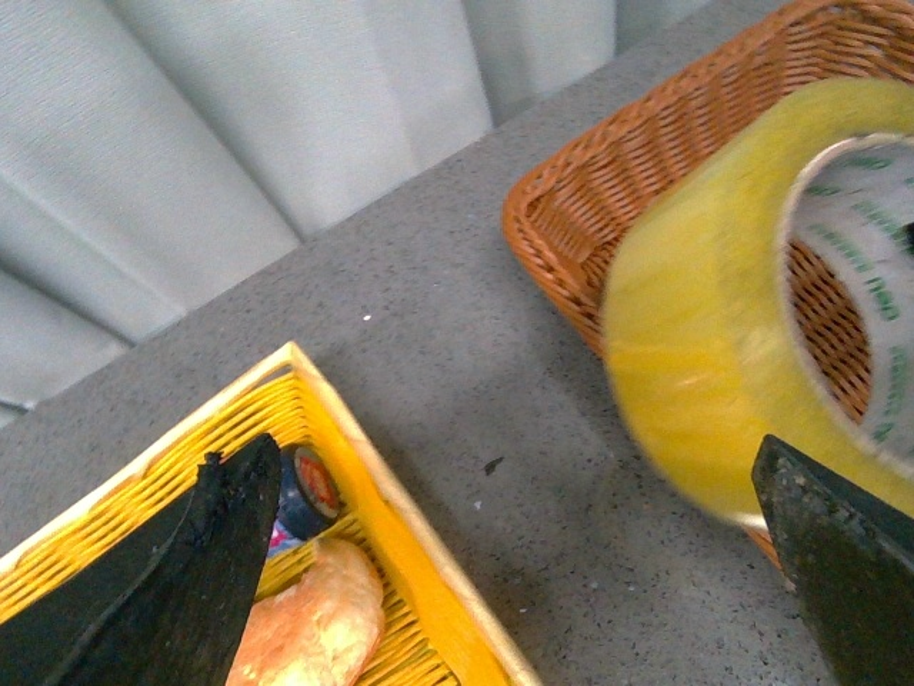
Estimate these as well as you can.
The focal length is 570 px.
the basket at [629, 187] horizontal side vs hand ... right
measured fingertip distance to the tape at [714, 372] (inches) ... 3.2
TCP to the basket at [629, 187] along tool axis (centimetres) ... 25.6
